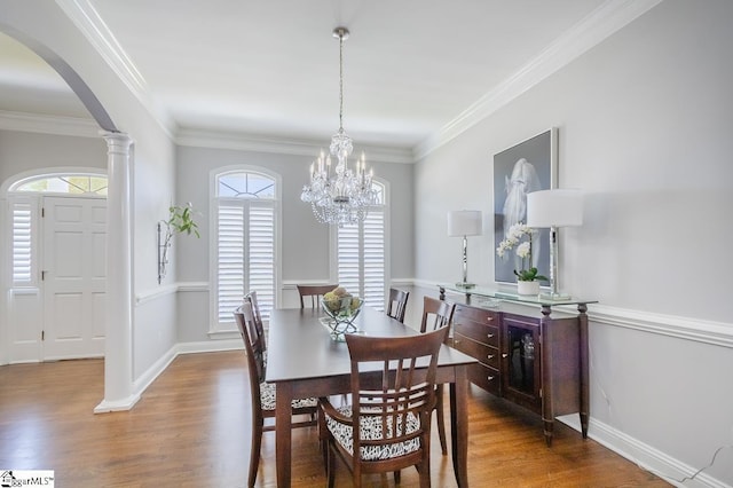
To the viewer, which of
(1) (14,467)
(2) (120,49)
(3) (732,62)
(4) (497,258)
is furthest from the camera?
(4) (497,258)

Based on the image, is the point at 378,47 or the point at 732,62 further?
the point at 378,47

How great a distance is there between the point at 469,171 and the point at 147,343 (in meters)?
4.11

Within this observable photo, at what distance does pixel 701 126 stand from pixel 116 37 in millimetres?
4051

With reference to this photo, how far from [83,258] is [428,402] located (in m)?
5.11

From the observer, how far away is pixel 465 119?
4.38m

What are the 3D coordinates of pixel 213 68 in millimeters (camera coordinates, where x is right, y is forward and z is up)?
(-1417, 3346, 1630)

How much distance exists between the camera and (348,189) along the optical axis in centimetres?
307

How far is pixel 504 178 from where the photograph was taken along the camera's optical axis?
366 cm

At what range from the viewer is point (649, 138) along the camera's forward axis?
7.53ft

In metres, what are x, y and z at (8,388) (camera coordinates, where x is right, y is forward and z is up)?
(-3.67, 3.70, -1.49)

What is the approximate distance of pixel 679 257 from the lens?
212cm

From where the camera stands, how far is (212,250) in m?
5.15

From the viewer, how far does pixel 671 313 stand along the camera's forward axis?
2.16 metres

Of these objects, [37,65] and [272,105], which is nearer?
[37,65]

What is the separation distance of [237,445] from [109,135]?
2830 mm

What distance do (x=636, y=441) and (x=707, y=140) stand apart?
1.90 metres

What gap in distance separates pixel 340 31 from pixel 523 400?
314 cm

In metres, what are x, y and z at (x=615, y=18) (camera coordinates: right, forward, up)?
(1.71, 2.48, 1.55)

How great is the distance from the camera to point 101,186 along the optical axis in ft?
16.1

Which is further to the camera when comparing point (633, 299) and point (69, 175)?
point (69, 175)

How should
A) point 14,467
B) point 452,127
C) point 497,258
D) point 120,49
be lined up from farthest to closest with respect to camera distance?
point 452,127 > point 497,258 > point 120,49 > point 14,467

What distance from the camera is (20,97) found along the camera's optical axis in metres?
3.95
